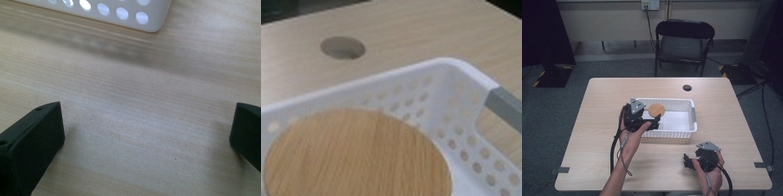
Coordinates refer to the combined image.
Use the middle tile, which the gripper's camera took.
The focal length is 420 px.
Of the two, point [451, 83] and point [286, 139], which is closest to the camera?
Point [286, 139].
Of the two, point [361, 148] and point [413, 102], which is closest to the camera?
Point [361, 148].
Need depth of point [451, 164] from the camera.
13.6 inches.
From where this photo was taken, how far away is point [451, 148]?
13.6 inches.
